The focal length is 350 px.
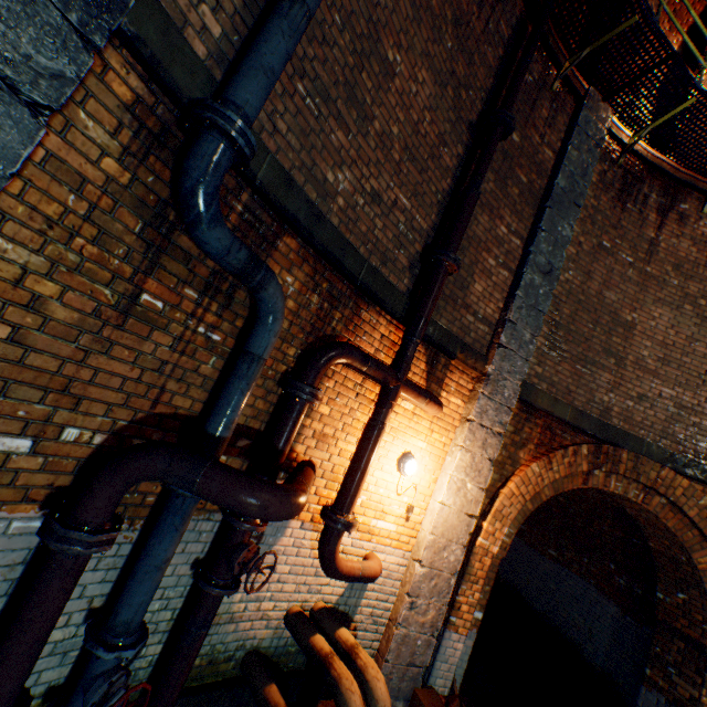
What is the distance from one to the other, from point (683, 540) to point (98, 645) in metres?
7.42

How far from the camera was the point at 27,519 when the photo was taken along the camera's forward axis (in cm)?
203

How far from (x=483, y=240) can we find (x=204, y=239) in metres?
4.08

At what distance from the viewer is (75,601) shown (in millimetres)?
2348

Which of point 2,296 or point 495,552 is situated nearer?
point 2,296

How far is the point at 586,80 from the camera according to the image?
591cm

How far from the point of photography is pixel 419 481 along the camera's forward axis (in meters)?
4.61

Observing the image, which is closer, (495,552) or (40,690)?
(40,690)

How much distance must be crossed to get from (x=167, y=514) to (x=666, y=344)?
24.8 ft

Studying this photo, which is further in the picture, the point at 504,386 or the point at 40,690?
the point at 504,386

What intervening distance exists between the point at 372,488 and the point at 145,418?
8.93ft

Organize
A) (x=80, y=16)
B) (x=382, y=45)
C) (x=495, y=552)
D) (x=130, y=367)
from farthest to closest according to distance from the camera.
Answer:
(x=495, y=552)
(x=382, y=45)
(x=130, y=367)
(x=80, y=16)

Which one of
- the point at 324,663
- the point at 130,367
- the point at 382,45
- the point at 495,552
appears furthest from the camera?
the point at 495,552

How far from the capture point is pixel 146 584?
2324 mm

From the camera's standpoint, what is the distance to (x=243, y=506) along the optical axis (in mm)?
1971

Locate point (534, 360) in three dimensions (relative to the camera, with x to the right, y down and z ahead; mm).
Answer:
(2786, 111, 5453)

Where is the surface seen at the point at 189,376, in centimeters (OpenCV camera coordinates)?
(-121, 17, 262)

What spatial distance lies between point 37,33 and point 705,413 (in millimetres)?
8519

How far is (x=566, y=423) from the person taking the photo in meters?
5.51

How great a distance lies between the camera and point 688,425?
5719 millimetres

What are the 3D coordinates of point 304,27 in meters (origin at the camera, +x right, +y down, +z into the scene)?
(-0.30, -2.00, 2.17)

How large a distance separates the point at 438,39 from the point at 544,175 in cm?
270

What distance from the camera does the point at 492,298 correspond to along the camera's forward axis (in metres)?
5.12
